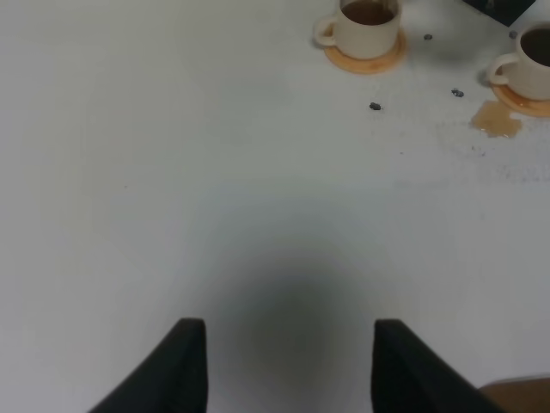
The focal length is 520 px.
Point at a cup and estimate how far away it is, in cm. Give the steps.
Position in the image: (363, 42)
Edges: (314, 29), (399, 29)
Apparent size = 399 - 314 = 85 px
Real size ≈ 7.3 cm
Distance from the camera = focal length × real size / apparent size = 520 × 7.3 / 85 = 44.7 cm
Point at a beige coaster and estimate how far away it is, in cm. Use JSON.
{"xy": [379, 64], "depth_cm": 45.7}
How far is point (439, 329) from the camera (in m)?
0.341
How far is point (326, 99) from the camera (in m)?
0.443
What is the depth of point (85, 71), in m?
0.458
